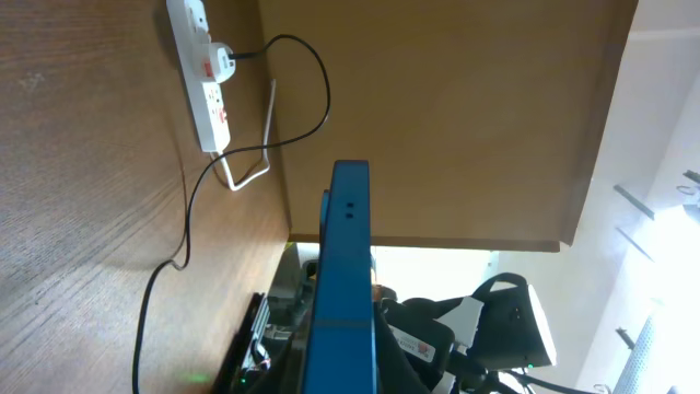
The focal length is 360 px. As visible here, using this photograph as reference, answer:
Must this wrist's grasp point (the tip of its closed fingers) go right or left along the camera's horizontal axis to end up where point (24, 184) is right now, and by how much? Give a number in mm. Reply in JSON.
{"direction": "left", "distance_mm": 241}

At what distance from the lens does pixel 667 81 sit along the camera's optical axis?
7.951ft

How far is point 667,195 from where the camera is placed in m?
2.724

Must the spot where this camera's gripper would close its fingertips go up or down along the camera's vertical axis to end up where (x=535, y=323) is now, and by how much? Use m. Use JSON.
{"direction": "down", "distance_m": 0.051}

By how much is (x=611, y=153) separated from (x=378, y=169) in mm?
2562

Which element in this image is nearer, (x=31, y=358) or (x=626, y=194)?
(x=31, y=358)

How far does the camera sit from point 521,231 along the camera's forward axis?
3.265 ft

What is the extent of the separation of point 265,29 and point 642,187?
312.5cm

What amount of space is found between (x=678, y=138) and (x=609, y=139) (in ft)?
1.517

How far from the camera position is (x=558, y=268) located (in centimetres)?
311.0

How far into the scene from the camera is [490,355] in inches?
9.81

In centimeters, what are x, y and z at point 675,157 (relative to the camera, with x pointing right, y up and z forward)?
(240.8, 30.3, 260.9)

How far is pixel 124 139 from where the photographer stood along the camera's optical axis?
1.196 ft

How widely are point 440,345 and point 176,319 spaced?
1.296 feet

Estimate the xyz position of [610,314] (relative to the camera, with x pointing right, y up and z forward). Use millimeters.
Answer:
(2379, -1068, 3217)

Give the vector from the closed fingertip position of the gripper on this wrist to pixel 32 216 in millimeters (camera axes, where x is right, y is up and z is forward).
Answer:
(-241, 20, 171)

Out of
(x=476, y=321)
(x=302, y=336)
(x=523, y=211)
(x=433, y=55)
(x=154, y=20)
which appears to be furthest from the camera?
(x=523, y=211)

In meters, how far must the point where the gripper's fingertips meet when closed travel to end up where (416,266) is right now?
2.813

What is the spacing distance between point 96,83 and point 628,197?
340.2 centimetres

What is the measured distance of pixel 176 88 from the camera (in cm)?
46.2

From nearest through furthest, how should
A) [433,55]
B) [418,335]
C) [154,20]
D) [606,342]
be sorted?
[418,335] → [154,20] → [433,55] → [606,342]

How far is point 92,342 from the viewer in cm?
31.9

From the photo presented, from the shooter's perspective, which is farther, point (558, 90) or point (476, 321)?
point (558, 90)

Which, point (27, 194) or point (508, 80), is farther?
point (508, 80)

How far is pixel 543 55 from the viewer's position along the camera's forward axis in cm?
78.2

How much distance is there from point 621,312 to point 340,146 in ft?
11.685

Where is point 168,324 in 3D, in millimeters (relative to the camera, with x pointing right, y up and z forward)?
(-226, -157, 438)
